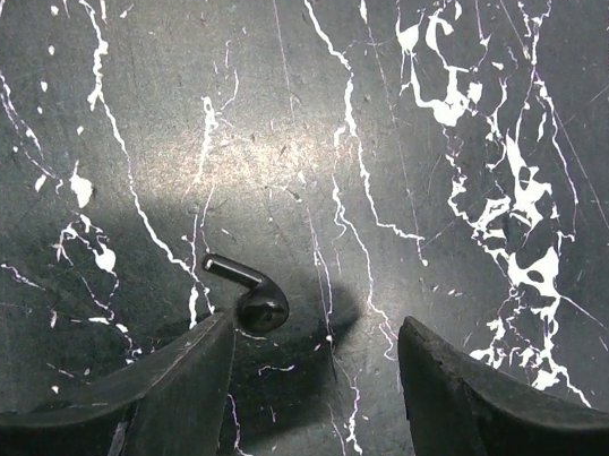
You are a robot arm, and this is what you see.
Question: Left of the end effector or right of it, where's the small glossy black earbud?
Answer: left

